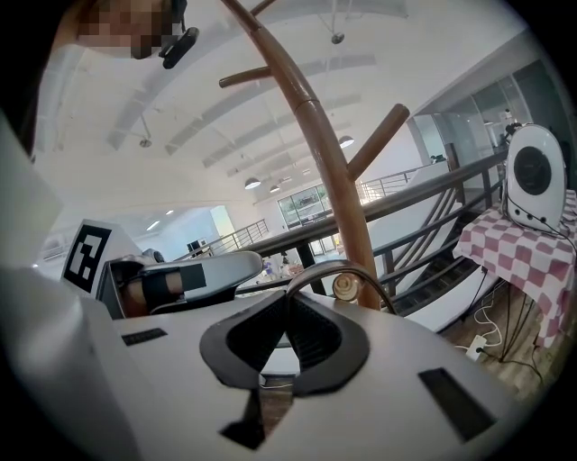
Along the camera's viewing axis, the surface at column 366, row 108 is 291 centimeters out.
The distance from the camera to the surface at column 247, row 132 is 349 centimeters.
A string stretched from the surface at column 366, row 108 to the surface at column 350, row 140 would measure 125 centimeters.
